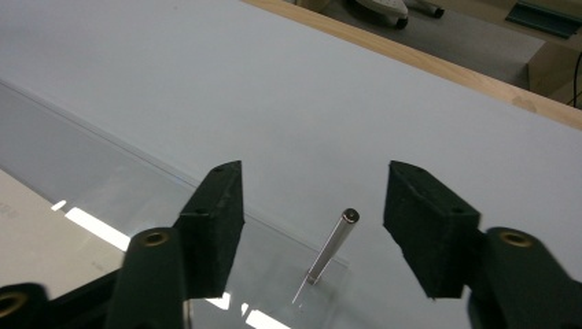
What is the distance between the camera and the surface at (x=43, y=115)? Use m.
0.195 meters
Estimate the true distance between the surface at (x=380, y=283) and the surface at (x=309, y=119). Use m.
0.122 meters
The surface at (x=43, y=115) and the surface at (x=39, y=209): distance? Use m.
0.074 meters
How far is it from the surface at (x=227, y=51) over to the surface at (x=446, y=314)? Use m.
0.251 meters
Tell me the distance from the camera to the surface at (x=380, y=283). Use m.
0.157 meters
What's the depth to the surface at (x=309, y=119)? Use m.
0.225 meters
